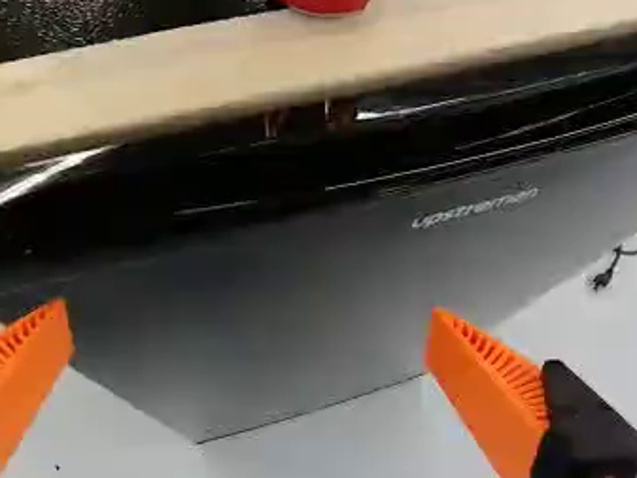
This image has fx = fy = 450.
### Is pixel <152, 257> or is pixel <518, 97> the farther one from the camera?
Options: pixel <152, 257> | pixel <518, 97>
pixel <518, 97>

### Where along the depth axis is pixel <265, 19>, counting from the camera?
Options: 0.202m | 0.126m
0.202m

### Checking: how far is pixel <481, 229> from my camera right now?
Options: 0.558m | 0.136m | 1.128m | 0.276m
0.276m

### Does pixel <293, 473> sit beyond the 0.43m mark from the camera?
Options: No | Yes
Yes

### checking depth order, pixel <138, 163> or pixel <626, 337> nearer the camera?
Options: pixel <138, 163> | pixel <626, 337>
pixel <138, 163>

